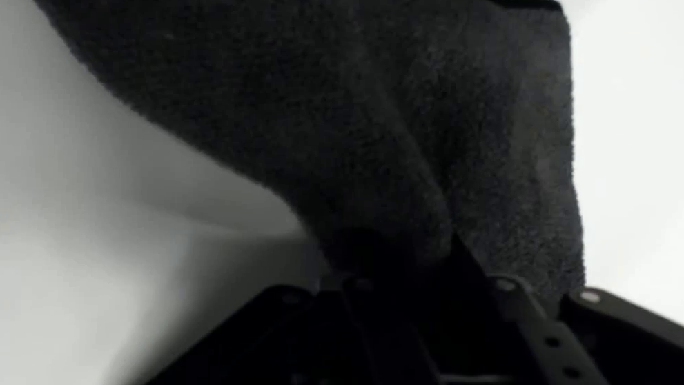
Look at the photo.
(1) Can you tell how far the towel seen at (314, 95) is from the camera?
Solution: Approx. 133 mm
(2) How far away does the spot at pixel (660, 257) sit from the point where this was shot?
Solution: Approx. 254 mm
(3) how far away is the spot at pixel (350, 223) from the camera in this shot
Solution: Approx. 143 mm
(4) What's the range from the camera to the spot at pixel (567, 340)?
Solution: Approx. 100 mm
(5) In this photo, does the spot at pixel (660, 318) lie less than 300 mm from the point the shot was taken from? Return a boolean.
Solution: True
